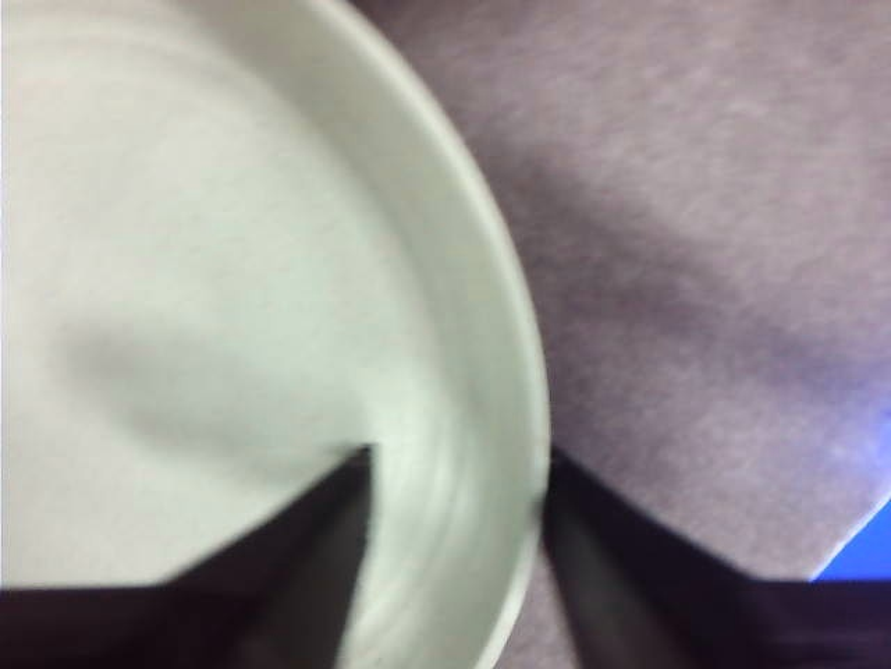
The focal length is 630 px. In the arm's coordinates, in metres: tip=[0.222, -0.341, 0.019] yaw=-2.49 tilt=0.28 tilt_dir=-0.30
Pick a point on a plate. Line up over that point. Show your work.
Plate: at (265, 279)
Going straight down, the gripper lands at: (455, 463)
Gap right in the picture ≈ -0.038 m
Gap up in the picture ≈ 0.039 m
Picture right, in the arm's axes = (cos(yaw), sin(yaw)) = (cos(-2.49), sin(-2.49)) = (-0.795, -0.606)
Picture up, in the arm's axes = (-sin(yaw), cos(yaw)) = (0.606, -0.795)
Move = gap right · picture right + gap up · picture up = -0.038 · (-0.795, -0.606) + 0.039 · (0.606, -0.795) = (0.054, -0.008) m
Goal = tip + move = (0.222, -0.341) + (0.054, -0.008) = (0.276, -0.349) m
Length of the move = √(0.054² + (-0.008)²) = 0.055 m
Lined up before the move (within 0.02 m)? 0.055 ≥ 0.02, so no
